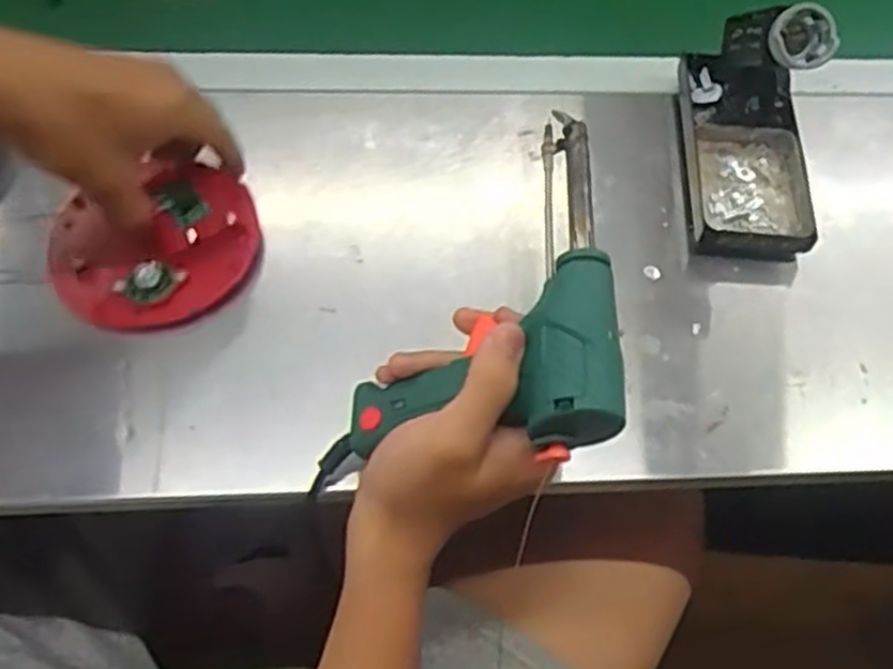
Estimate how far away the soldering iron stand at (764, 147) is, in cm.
53.7
